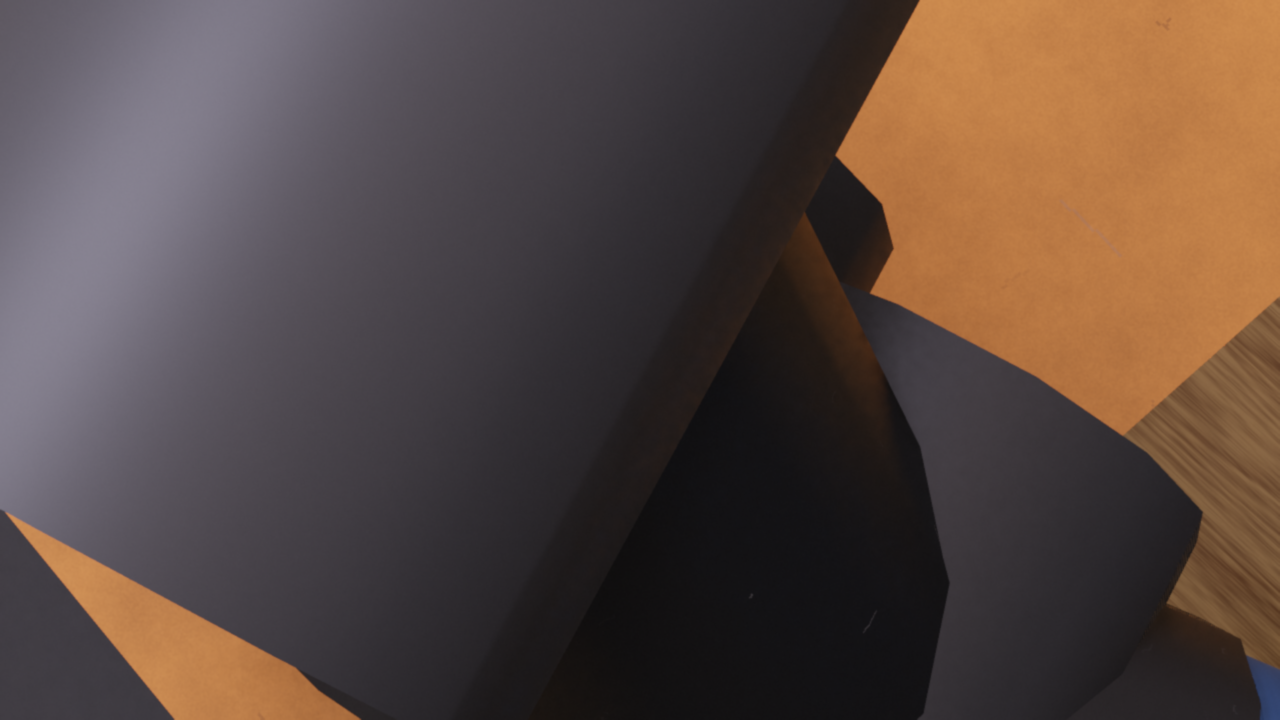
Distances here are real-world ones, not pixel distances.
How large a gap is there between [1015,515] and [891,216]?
0.678 ft

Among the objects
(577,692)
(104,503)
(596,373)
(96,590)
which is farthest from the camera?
(96,590)

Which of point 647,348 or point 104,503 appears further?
point 647,348

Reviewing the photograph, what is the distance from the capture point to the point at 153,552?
18.9cm

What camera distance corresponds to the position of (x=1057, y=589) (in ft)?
1.097

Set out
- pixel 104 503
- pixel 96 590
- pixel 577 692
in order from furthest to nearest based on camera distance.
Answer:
1. pixel 96 590
2. pixel 577 692
3. pixel 104 503

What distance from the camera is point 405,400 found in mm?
197

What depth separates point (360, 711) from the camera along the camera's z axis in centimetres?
47.5

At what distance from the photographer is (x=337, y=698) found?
0.475 metres

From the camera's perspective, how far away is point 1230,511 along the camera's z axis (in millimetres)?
1428

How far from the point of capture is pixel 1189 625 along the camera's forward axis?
371mm

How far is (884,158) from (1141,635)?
20.3 centimetres

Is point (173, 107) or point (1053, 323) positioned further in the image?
point (1053, 323)

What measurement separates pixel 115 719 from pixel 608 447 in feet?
1.052

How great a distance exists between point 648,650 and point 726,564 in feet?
0.053

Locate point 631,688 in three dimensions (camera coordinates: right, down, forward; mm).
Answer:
(-1, 43, 284)

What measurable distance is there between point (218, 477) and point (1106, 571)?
187 millimetres

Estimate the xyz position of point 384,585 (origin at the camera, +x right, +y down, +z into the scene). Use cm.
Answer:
(-2.3, 2.1, 20.0)

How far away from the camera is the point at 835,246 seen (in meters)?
0.382

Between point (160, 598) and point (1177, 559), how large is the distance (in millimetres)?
255

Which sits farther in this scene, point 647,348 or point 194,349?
point 647,348

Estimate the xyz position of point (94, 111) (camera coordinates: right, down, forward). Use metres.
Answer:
(-0.048, -0.022, 0.192)

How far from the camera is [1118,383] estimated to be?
52.2cm
